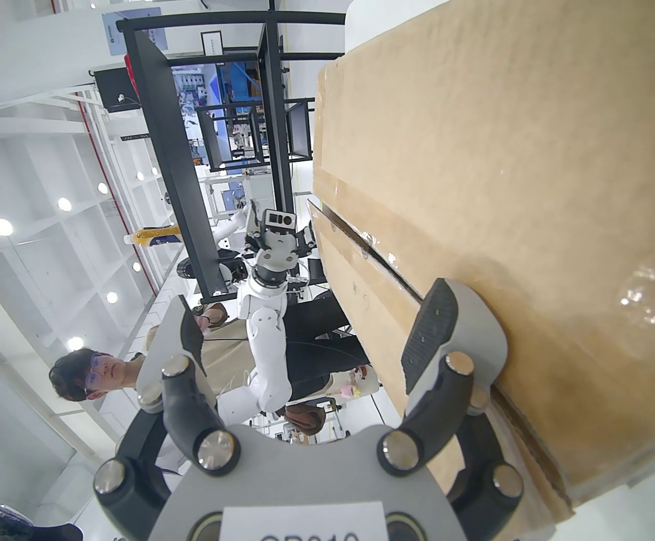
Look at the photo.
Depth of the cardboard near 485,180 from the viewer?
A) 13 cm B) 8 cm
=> B
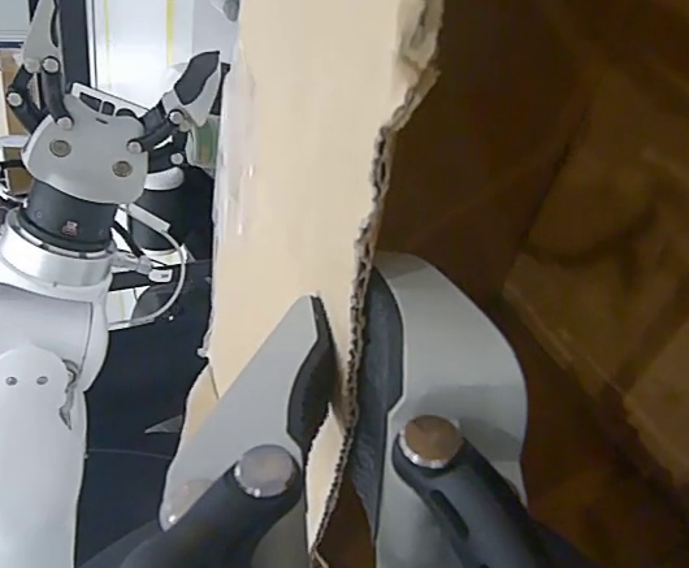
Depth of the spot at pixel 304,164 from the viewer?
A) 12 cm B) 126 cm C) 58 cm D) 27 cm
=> A
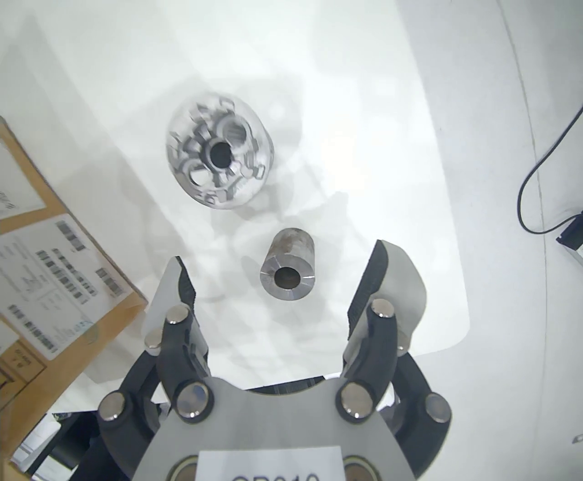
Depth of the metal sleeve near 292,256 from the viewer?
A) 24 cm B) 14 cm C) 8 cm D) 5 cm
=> B
